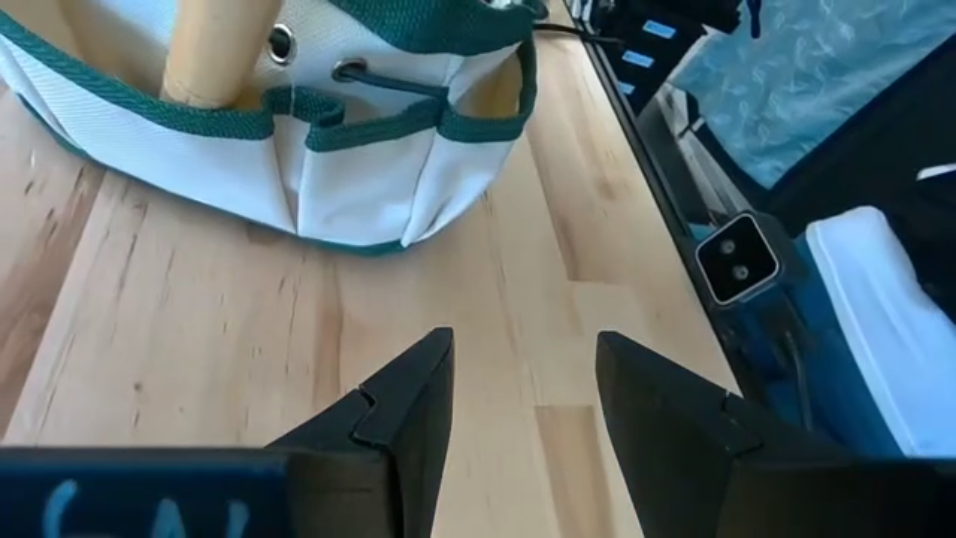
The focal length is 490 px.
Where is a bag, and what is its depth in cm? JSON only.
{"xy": [353, 156], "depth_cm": 17.4}
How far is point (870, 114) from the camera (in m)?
1.66
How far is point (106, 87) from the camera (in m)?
0.15
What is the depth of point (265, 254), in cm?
21.1
